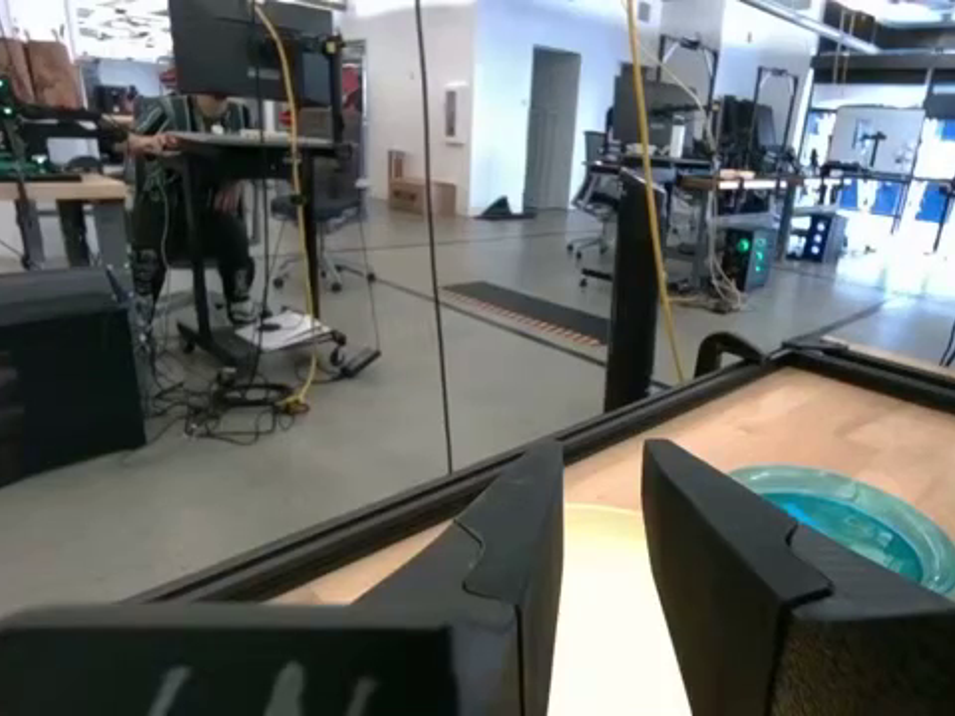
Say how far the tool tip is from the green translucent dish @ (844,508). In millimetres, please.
Around 418 mm to the green translucent dish @ (844,508).
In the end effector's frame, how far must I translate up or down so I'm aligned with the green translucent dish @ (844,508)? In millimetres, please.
For the arm to point straight at the green translucent dish @ (844,508), its up/down shift in the gripper's own frame is 198 mm down.
